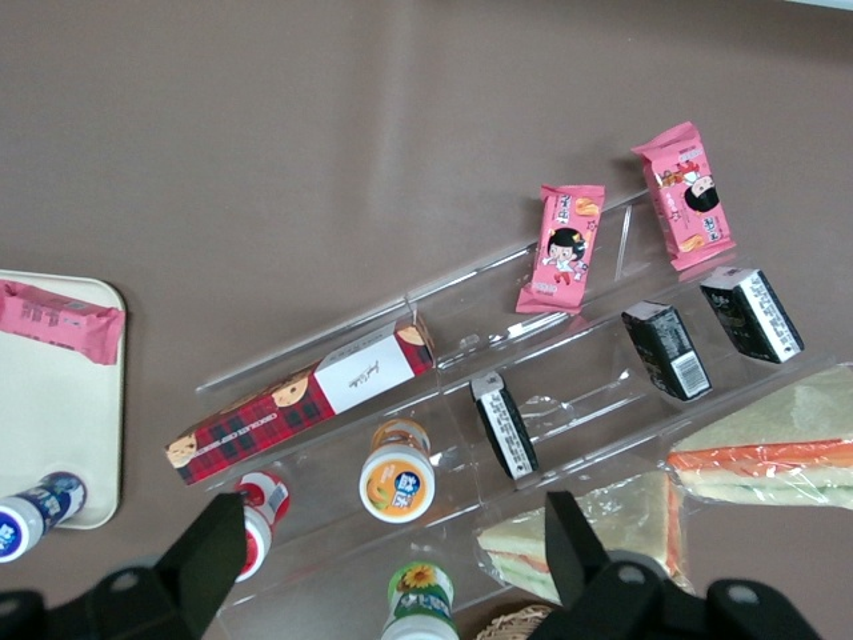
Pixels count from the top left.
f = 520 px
Q: Given the red tartan biscuit box near 392,354 and the sandwich near 783,450, return the one farther from the camera.
A: The red tartan biscuit box.
Q: Checking: how far is the red tartan biscuit box near 392,354 from the sandwich near 783,450? Roughly is fine.
A: ~279mm.
Q: Tell me if the red tartan biscuit box near 392,354 would slide into a 70mm opening without touching the sides. (yes/no)
A: Yes.
Q: Whats the length of the red tartan biscuit box near 392,354
Roughly is fine.
A: ~240mm.
